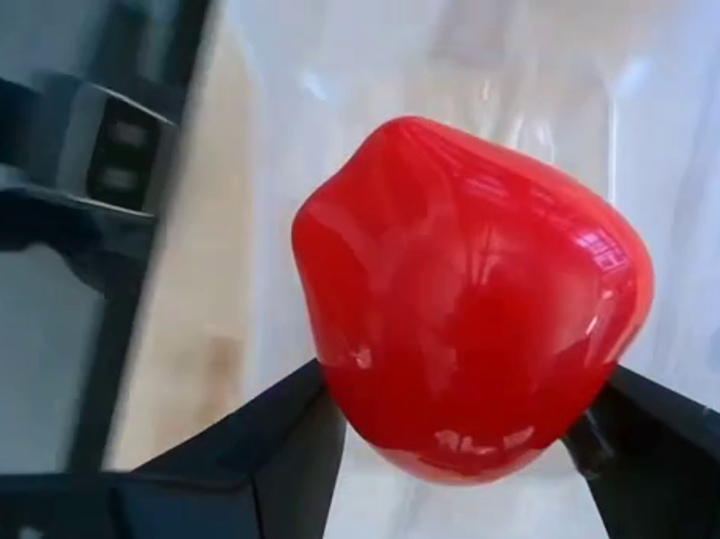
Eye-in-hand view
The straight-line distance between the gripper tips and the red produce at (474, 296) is 42 mm.
